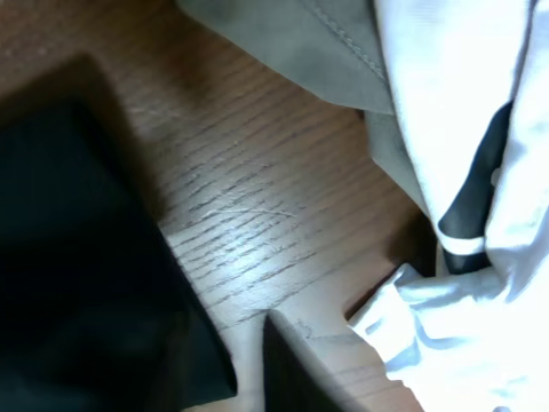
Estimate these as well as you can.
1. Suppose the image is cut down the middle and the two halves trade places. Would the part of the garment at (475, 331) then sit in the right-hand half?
no
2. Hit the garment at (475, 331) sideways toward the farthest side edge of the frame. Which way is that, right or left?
left
